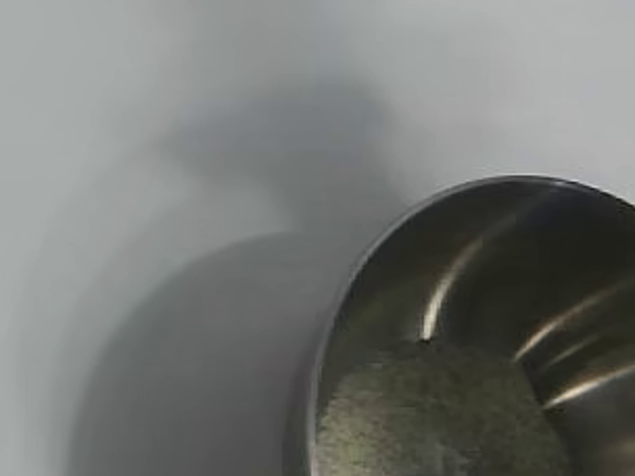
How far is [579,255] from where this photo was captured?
439 mm

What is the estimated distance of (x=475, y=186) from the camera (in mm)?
400

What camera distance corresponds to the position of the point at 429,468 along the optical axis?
0.462 m

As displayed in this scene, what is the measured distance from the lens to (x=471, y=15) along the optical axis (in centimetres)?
58.8

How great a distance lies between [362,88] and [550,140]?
106 mm

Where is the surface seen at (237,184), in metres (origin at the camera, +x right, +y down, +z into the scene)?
(-0.037, -0.024, 0.491)

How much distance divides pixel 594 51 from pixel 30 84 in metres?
0.315

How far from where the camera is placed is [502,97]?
577 millimetres

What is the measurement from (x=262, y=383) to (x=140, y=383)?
2.15 inches

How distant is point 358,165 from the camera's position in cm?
52.3

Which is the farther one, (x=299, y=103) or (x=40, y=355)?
(x=299, y=103)

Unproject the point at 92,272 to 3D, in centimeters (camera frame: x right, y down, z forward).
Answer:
(-9.4, 1.4, 44.5)

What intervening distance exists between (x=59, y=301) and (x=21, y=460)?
0.067 metres

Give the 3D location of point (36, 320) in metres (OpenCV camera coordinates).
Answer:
(-0.113, 0.033, 0.427)

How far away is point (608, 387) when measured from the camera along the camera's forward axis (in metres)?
0.460

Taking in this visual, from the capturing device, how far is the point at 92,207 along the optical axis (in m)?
0.455

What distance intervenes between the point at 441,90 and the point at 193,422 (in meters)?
0.223

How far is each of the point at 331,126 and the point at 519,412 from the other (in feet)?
0.522

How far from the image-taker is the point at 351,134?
0.528m
